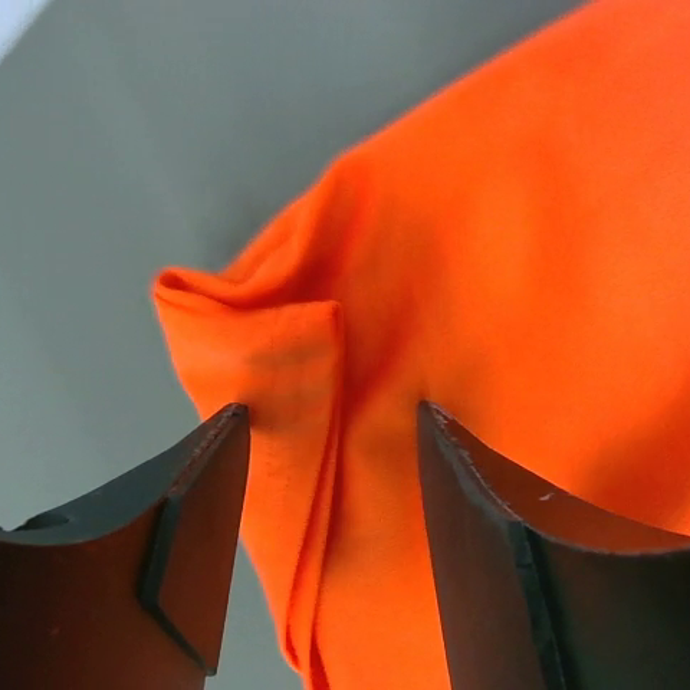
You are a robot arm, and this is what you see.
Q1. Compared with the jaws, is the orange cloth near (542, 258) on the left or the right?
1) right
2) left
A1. 1

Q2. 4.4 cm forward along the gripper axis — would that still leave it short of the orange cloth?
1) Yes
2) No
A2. 2

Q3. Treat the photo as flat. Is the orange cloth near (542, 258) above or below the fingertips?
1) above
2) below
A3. 1

